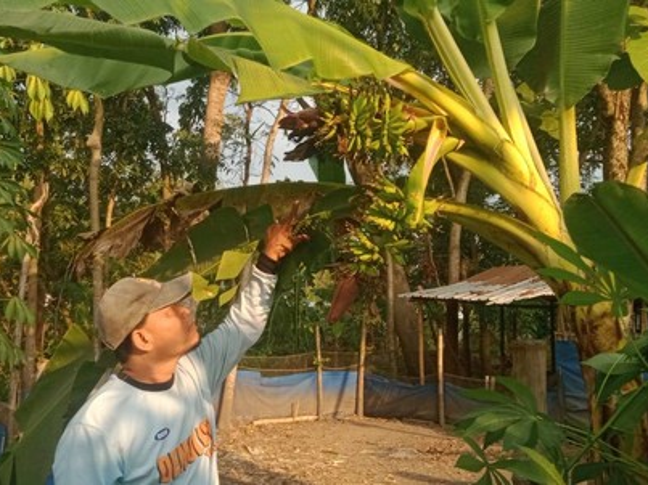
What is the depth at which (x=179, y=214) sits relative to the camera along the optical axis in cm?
288

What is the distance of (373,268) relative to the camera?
241cm

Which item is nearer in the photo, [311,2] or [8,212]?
[8,212]

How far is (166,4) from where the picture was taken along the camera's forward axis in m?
2.13

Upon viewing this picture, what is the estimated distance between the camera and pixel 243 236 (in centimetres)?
283

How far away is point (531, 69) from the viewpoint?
281 centimetres

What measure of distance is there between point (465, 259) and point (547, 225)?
795 inches

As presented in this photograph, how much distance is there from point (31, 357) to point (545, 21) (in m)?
9.10

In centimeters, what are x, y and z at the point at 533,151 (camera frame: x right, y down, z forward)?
(57, -25, 257)

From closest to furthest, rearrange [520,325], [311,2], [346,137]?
[346,137] → [311,2] → [520,325]

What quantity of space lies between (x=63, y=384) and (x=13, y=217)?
2.85m

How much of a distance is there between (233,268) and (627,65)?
1.64 meters

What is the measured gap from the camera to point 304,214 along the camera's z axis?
2.70 meters

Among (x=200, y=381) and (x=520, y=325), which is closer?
(x=200, y=381)

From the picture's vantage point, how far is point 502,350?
646 inches

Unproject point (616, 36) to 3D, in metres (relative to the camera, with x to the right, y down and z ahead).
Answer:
(0.79, -0.56, 2.56)

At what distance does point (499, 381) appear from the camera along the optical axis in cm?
246

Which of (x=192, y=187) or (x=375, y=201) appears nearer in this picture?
(x=375, y=201)

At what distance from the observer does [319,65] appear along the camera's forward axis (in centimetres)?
201

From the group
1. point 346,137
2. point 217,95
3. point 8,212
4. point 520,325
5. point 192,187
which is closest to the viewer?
point 346,137

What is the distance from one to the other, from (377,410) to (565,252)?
14.1m

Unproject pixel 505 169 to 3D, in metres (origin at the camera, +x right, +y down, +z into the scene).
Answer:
(0.49, -0.20, 2.53)

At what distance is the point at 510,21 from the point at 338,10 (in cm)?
1322
